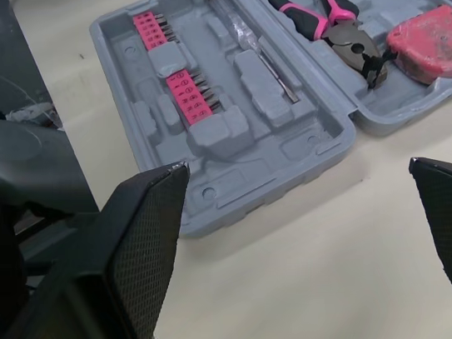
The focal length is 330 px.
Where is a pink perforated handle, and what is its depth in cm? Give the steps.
Position in the image: (195, 109)
Endpoints: (177, 103), (198, 90)
Apparent size = sqrt((198 - 177)^2 + (103 - 90)^2) = 25 px
Physical size: about 1.6 cm
Distance = focal length * physical size / apparent size = 330 * 1.6 / 25 = 21.1 cm
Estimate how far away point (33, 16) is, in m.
0.307
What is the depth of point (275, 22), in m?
0.247
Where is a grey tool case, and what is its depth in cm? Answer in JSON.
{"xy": [263, 145], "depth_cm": 19.9}
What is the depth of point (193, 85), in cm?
22.1
